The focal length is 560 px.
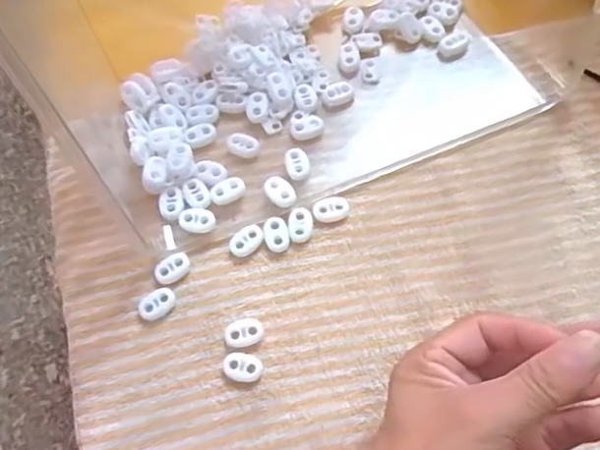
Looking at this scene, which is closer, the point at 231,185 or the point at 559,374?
the point at 559,374

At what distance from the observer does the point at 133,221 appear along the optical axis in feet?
1.113

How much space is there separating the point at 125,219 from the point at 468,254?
21.1 cm

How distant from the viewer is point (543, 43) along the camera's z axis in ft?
1.265

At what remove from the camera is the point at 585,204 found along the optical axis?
0.349 meters

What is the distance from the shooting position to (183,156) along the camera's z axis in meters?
0.350

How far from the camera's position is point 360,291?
13.22 inches

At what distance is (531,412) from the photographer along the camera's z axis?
0.731 feet

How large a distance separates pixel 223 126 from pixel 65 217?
11.6 cm

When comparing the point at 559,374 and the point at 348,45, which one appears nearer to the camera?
the point at 559,374

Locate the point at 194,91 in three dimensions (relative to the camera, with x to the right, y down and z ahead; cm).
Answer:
(-7.3, -9.2, 38.3)

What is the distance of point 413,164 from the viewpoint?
36.3 cm

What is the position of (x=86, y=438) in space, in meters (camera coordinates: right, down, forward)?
(-0.119, 0.119, 0.309)

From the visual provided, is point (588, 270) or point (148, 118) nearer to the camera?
point (588, 270)

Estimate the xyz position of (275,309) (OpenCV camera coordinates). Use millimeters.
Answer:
(-14, 50, 333)

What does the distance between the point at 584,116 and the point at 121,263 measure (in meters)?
0.316

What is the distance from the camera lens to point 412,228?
34.8 centimetres

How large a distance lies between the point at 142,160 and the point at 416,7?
22.6 centimetres

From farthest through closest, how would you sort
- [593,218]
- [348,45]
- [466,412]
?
[348,45] > [593,218] > [466,412]

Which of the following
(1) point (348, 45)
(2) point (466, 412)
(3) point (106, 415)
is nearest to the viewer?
(2) point (466, 412)

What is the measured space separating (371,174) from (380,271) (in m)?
0.066

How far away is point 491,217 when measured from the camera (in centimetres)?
34.7

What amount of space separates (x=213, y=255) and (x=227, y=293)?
25mm
